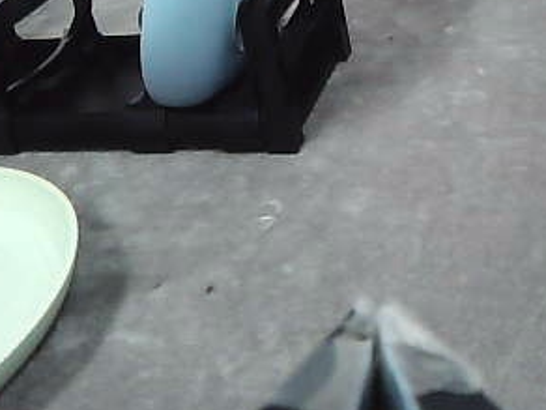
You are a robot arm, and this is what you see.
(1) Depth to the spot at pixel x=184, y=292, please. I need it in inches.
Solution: Its depth is about 14 inches.
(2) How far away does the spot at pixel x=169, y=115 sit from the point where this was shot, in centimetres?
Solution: Approximately 44 centimetres.
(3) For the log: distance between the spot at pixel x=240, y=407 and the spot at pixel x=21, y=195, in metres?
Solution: Best guess: 0.17 metres.
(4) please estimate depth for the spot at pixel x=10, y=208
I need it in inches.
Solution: The camera is 16 inches from the spot at pixel x=10, y=208.
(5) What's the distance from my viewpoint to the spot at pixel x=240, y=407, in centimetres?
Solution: 30 centimetres from the camera.
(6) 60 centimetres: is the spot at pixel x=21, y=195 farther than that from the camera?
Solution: No
